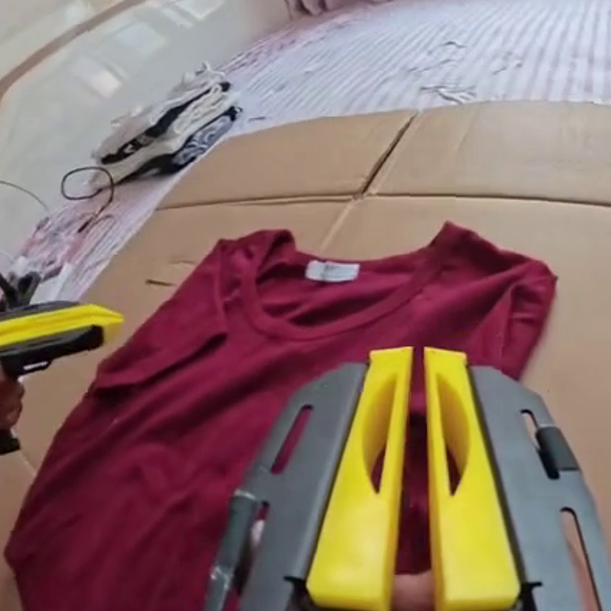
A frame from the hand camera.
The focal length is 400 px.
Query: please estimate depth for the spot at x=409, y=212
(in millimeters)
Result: Looks like 468 mm.
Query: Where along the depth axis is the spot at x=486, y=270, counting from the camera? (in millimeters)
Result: It's roughly 350 mm from the lens.
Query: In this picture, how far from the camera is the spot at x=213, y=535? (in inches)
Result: About 11.7 in from the camera.
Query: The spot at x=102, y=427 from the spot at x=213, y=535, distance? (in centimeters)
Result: That's roughly 23.3 cm.
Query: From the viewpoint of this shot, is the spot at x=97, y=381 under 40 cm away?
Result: no
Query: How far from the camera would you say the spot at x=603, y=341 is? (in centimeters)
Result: I'd estimate 25.5 cm.
